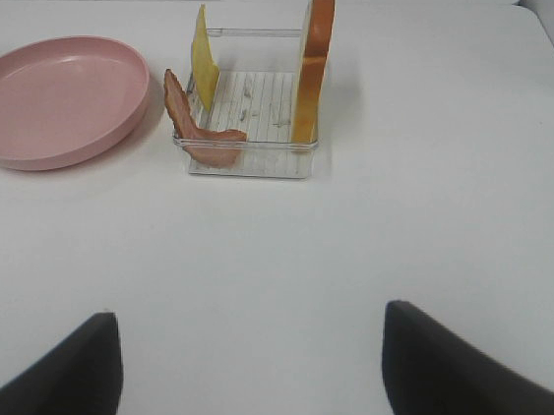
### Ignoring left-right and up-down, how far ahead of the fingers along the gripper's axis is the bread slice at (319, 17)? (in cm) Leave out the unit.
34.4

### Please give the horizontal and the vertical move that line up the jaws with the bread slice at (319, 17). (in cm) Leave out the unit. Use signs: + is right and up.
[7.1, 7.8]

